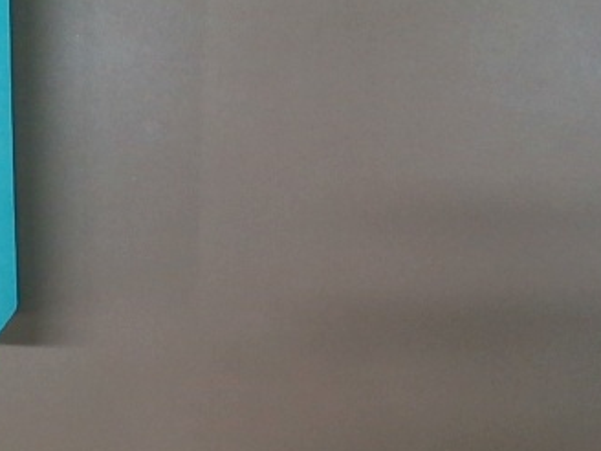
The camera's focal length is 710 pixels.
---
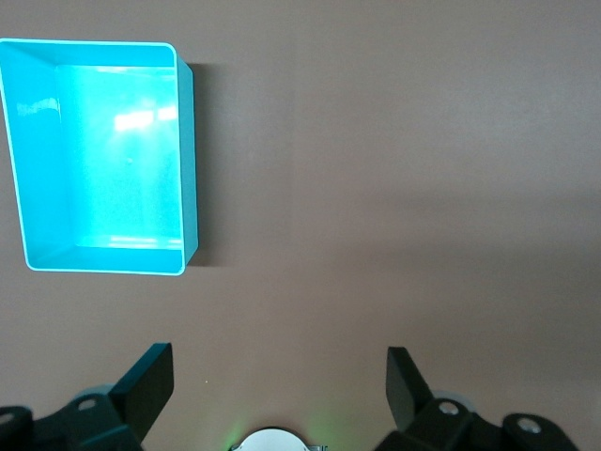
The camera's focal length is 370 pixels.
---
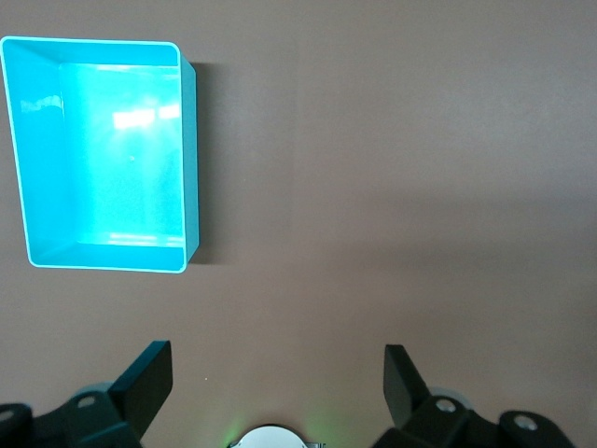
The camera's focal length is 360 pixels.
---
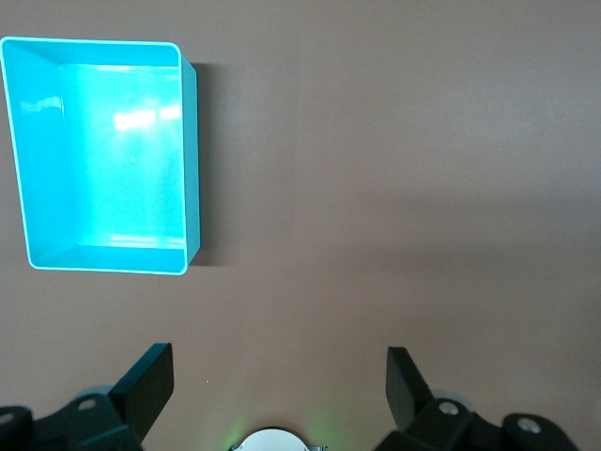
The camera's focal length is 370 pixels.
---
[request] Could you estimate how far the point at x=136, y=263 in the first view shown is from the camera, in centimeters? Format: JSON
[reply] {"result_cm": 61.1}
